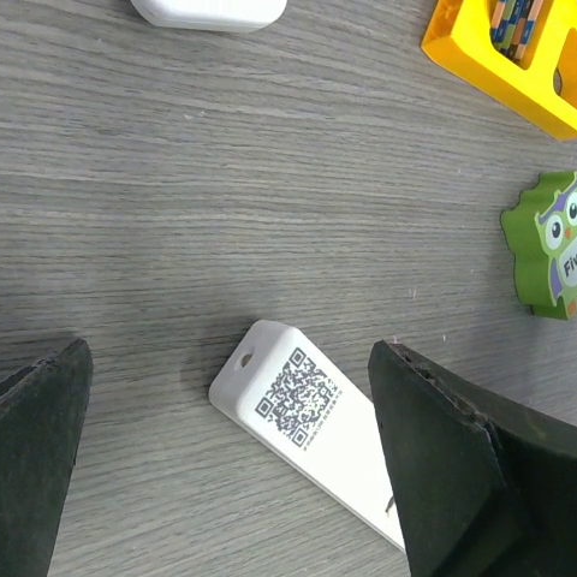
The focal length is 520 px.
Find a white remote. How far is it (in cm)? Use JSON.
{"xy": [281, 391], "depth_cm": 16.8}
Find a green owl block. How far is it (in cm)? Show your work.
Pixel: (547, 228)
Opposite edges: (538, 184), (568, 319)
Apparent size = √((568 - 538)² + (319 - 184)²) = 138 px
Actual size ≈ 7.3 cm
Distance from the camera = focal length × actual size / apparent size = 520 × 7.3 / 138 = 27.5 cm
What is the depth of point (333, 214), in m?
0.201
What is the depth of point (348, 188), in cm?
20.4
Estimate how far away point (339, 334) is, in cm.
20.9
